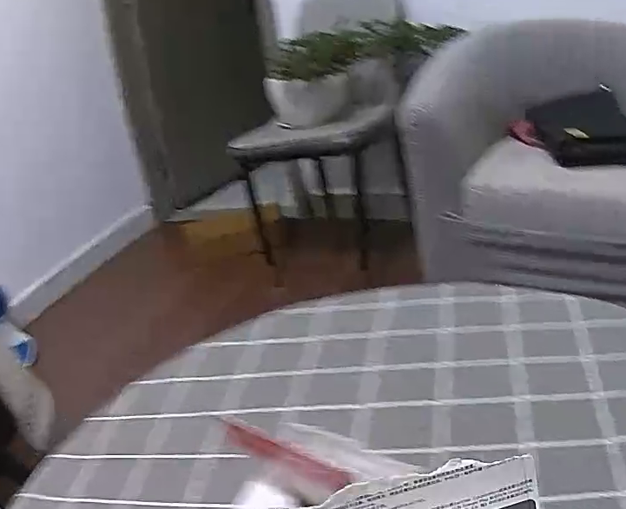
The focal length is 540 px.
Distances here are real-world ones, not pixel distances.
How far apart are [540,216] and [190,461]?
0.830 meters

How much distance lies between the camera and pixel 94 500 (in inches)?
9.90

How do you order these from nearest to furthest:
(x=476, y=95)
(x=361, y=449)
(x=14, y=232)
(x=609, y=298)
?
(x=361, y=449), (x=609, y=298), (x=476, y=95), (x=14, y=232)

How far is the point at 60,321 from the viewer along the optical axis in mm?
1806

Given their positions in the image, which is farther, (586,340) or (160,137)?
(160,137)

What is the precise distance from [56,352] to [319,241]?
945 mm

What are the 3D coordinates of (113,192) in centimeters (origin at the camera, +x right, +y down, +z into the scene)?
(-89.1, -31.5, 226.5)

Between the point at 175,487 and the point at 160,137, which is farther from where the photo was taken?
the point at 160,137

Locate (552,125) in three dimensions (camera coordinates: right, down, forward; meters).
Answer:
(0.521, -0.322, 1.121)

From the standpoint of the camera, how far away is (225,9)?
2568 mm

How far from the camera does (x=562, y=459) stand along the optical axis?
0.204 m

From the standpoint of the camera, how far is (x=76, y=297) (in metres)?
1.965

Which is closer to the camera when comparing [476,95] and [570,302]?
[570,302]

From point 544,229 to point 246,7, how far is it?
7.679 ft

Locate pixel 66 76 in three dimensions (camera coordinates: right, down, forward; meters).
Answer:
(-1.045, -0.792, 1.980)

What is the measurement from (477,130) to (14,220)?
1.685m

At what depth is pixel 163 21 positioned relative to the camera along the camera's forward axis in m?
2.286

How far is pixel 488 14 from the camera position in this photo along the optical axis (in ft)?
4.514

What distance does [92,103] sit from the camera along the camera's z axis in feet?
6.931

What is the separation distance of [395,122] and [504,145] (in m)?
0.341

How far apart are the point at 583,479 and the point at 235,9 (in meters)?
2.871

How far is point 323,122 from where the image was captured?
4.687ft

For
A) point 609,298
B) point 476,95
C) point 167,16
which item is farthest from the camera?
point 167,16
